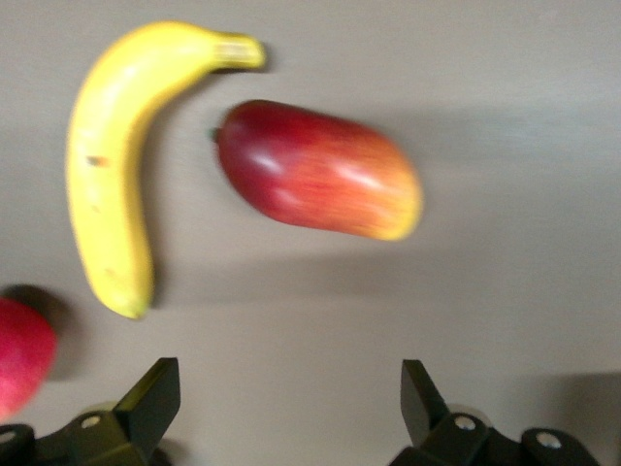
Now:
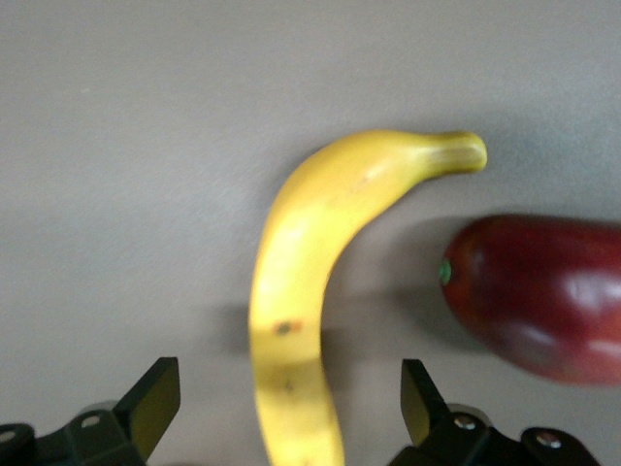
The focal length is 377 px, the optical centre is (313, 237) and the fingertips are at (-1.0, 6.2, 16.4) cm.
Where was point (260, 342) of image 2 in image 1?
[76, 170]
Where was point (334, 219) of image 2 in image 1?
[137, 84]
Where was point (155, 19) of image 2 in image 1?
out of view
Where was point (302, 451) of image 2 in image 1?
[108, 263]
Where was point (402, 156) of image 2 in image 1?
[191, 43]
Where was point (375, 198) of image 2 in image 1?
[169, 73]
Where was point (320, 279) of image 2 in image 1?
[124, 130]
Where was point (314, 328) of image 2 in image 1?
[117, 167]
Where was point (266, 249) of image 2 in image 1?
[80, 98]
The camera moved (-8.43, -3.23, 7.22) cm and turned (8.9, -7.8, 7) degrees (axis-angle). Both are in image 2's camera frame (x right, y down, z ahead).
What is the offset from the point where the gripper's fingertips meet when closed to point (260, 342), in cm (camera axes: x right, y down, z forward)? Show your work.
Match in image 1: (76, 170)
Lens distortion: small
Corrected for the turn = (76, 170) rotated by (-8.9, 7.8, -7) degrees = (142, 256)
Shift in x = 142 - 260 = -118 px
Pixels from centre = 142 - 313 = -171 px
Depth = (focal length * move right - pixels from centre * move ahead) / shift = (377 * (-8.43) - (-171) * 7.22) / (-118) = (-3178.11 - (-1234.62)) / (-118) = -1943.49 / (-118) = 16.5 cm
Right of the camera = (x - centre x) * depth / focal length = (260 - 313) * 16.5 / 377 = -2.3 cm
Down from the camera = (y - centre y) * depth / focal length = (342 - 237) * 16.5 / 377 = 4.6 cm
Offset = (right, down, depth) - fingertips = (-2.3, 4.6, 16.5) - (-1.0, 6.2, 16.4) = (-1.3, -1.6, 0.1) cm
Between the fingers? maybe
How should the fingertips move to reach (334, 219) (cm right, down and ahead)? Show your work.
Match in image 1: (137, 84)
Lens distortion: small
Corrected for the turn = (137, 84) rotated by (-8.9, 7.8, -7) degrees = (190, 172)
Shift in x = 190 - 334 = -144 px
Pixels from centre = 190 - 313 = -123 px
Depth = (focal length * move right - pixels from centre * move ahead) / shift = (377 * (-8.43) - (-123) * 7.22) / (-144) = (-3178.11 - (-888.06)) / (-144) = -2290.05 / (-144) = 15.9 cm
Right of the camera = (x - centre x) * depth / focal length = (334 - 313) * 15.9 / 377 = 0.9 cm
Down from the camera = (y - centre y) * depth / focal length = (219 - 237) * 15.9 / 377 = -0.8 cm
Offset = (right, down, depth) - fingertips = (0.9, -0.8, 15.9) - (-1.0, 6.2, 16.4) = (1.9, -7.0, -0.5) cm
Between the fingers? no
